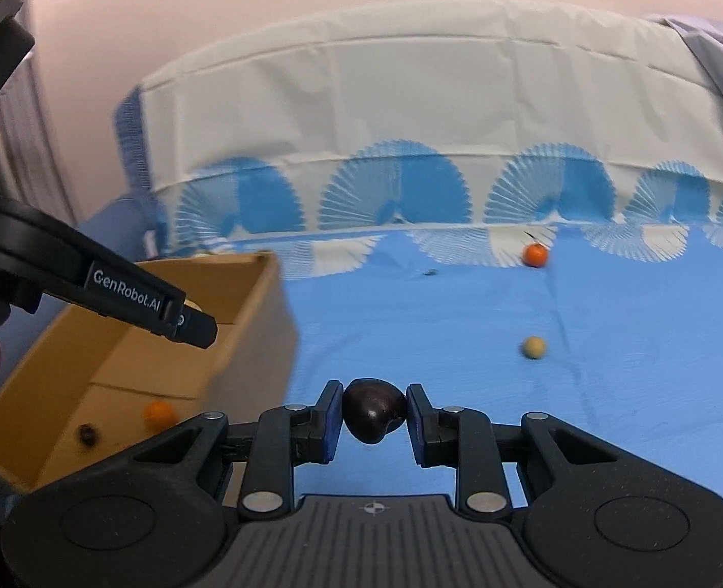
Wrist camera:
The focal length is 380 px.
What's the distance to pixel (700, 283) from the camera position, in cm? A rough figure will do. Around 43 cm.
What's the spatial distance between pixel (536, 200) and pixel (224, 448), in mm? Around 675 mm.
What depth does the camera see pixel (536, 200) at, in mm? Around 624 mm.
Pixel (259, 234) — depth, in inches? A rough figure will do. Around 28 in.
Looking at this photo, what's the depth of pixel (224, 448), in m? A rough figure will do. Around 0.09 m.
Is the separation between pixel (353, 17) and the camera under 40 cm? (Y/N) N.
